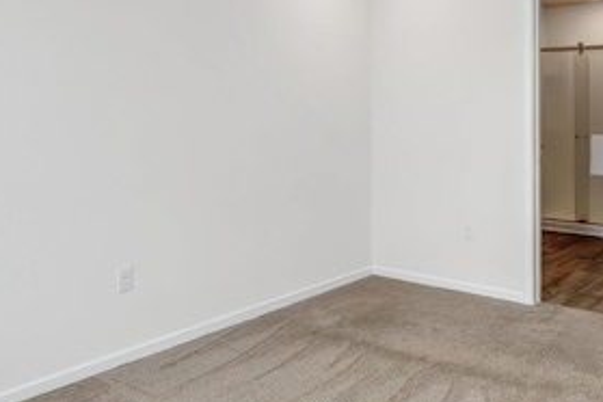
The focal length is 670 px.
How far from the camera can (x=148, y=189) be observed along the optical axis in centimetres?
375

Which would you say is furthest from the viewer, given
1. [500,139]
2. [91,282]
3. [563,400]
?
[500,139]

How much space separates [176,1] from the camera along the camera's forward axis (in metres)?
3.70

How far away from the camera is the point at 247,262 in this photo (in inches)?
169

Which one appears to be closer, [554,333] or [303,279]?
[554,333]

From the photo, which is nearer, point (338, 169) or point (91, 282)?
point (91, 282)

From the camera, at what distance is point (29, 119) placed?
10.7 ft

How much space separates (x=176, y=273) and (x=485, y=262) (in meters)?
2.05

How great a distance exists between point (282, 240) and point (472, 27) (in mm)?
1937

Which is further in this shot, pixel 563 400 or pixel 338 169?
pixel 338 169

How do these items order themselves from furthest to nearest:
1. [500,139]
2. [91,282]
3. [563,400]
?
1. [500,139]
2. [91,282]
3. [563,400]

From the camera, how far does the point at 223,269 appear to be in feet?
13.7

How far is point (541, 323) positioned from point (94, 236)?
257 centimetres

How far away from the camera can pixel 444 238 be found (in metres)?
4.79

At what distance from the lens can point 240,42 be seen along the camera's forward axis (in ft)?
13.3

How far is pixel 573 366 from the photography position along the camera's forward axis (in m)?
3.36

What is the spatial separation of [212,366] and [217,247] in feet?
2.42

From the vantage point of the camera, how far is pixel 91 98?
345 cm

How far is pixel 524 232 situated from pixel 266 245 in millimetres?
1693

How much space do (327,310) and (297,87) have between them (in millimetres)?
1458

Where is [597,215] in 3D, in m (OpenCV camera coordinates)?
(2.97, 0.15, 6.40)

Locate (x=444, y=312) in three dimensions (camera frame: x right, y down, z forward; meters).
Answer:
(0.92, 0.70, 4.29)

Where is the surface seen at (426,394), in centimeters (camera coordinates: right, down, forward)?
(60, 88, 319)
